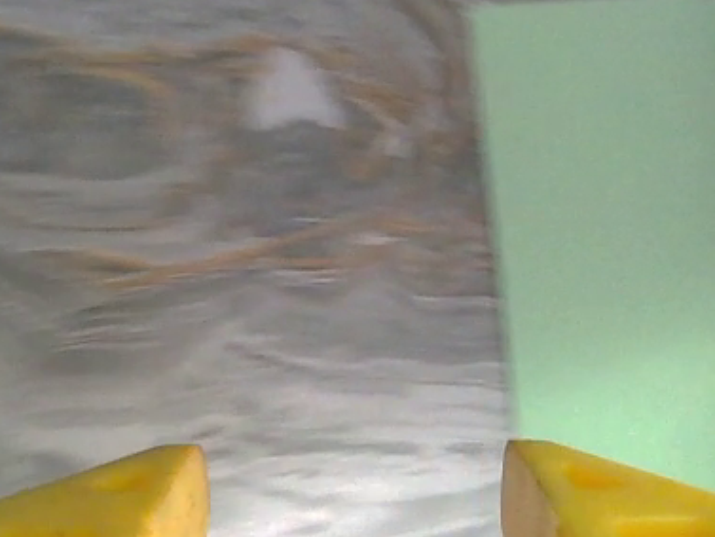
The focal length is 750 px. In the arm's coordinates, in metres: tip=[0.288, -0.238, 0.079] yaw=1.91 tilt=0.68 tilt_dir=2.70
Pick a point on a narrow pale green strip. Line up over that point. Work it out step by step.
Narrow pale green strip: pixel (607, 107)
Spot straight below the gripper: (191, 385)
Offset right in the picture ~ 0.117 m
Offset up in the picture ~ 0.064 m
Picture right, in the arm's axes = (cos(yaw), sin(yaw)) = (cos(1.91), sin(1.91)) = (-0.333, 0.943)
Picture up, in the arm's axes = (-sin(yaw), cos(yaw)) = (-0.943, -0.333)
Move = offset right * picture right + offset up * picture up = 0.117 * (-0.333, 0.943) + 0.064 * (-0.943, -0.333) = (-0.099, 0.089) m
Goal = tip + move = (0.288, -0.238) + (-0.099, 0.089) = (0.189, -0.149) m
Length of the move = sqrt((-0.099)**2 + 0.089**2) = 0.133 m
Lined up before the move (within 0.02 m)? 0.133 >= 0.02, so no
